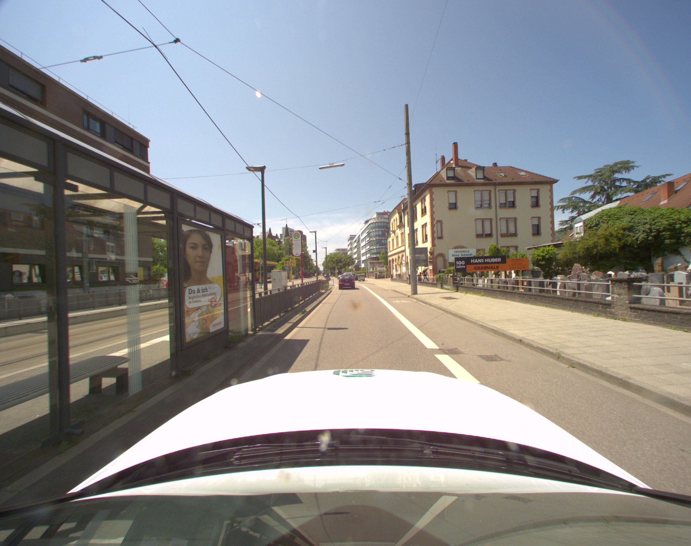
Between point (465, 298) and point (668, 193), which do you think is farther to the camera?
point (668, 193)

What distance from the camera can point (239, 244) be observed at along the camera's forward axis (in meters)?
5.68

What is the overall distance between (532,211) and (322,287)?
1052 inches

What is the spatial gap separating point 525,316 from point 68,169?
31.2 feet

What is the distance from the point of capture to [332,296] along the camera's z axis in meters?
17.7

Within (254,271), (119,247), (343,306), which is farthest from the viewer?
(119,247)

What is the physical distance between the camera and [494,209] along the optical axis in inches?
1192

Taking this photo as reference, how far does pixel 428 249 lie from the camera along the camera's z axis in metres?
30.4

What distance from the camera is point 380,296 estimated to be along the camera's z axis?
56.5 feet

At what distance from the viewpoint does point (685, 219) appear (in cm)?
1359

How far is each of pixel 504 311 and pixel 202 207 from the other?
8976 mm

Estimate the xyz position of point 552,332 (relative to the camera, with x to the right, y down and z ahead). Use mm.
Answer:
(4494, 1326, 5738)

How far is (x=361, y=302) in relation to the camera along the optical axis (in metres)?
13.7

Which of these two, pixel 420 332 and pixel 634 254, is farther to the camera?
pixel 634 254

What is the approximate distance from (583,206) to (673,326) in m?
77.5

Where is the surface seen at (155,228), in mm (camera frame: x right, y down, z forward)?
(-4270, -938, 5663)

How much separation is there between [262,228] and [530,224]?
3317cm

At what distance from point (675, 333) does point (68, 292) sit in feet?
29.8

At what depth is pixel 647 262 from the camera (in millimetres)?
15665

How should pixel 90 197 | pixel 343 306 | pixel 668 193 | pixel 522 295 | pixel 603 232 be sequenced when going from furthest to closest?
pixel 668 193, pixel 603 232, pixel 343 306, pixel 522 295, pixel 90 197

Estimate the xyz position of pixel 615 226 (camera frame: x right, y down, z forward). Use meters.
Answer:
(16.15, -2.70, 15.72)

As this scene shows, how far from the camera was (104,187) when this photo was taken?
263 cm

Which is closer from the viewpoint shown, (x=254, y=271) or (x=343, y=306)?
(x=254, y=271)
